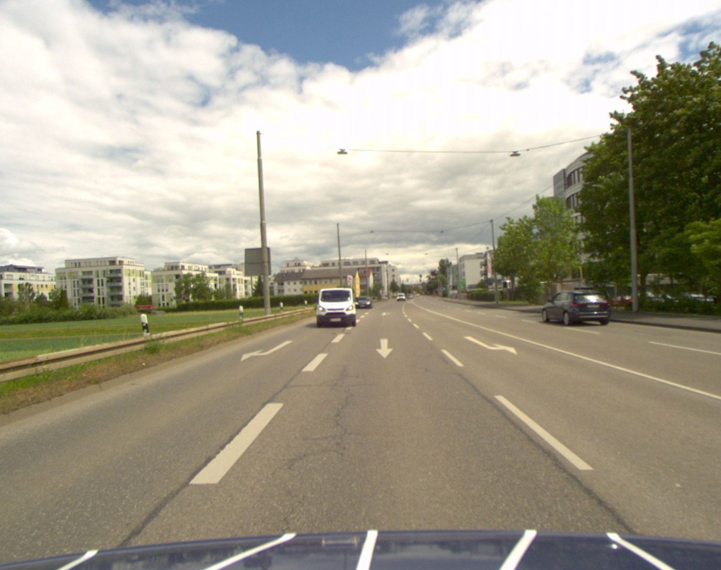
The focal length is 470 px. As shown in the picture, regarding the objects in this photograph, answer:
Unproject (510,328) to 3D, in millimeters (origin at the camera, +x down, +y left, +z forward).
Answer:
(1925, -6531, 20113)

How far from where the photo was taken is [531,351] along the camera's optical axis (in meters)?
12.7

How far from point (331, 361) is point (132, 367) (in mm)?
4519

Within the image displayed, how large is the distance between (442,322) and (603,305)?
8886 mm

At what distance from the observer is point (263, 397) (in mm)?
7952

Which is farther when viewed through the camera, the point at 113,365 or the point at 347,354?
the point at 347,354

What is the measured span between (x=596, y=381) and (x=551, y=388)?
1.16 meters

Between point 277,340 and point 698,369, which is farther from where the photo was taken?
point 277,340

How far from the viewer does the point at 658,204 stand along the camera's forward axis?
24.4 metres

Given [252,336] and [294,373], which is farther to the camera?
[252,336]

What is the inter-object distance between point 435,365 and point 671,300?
62.7ft

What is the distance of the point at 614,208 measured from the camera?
29159 mm

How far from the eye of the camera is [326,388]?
8556 millimetres

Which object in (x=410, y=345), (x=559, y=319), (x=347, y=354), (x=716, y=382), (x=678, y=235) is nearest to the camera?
(x=716, y=382)

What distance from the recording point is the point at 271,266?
82.6 ft

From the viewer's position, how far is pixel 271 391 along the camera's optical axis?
8.35 meters

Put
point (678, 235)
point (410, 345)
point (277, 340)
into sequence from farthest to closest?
1. point (678, 235)
2. point (277, 340)
3. point (410, 345)

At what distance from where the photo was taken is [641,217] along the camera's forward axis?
2685cm

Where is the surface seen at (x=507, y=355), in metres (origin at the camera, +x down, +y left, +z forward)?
(1.81, -3.76, 11.73)

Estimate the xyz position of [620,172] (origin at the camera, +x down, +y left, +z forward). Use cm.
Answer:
(-753, -1750, 3115)

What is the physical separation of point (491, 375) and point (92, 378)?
7472 millimetres

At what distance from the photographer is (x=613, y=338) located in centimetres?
1511

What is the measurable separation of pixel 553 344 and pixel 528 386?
6.60 metres
